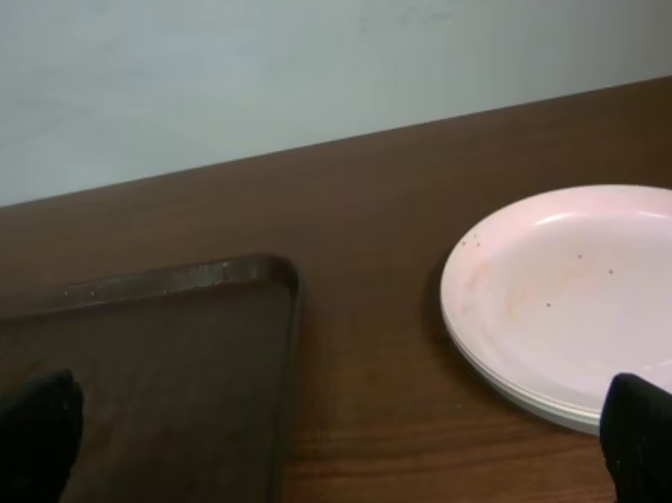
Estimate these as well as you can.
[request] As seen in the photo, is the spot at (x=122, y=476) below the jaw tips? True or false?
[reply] true
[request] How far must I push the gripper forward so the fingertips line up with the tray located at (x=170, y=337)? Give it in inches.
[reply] about 9.4 in
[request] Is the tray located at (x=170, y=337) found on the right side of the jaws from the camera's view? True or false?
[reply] false
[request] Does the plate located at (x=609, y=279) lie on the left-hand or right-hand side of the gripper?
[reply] right
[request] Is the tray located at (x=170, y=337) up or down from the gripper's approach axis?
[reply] down
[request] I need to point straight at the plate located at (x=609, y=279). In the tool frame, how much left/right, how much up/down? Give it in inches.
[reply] right by 6.4 in, down by 4.3 in
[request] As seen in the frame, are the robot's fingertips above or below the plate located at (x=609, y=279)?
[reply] below
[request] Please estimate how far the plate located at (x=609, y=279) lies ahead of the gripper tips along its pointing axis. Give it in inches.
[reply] about 8.2 in
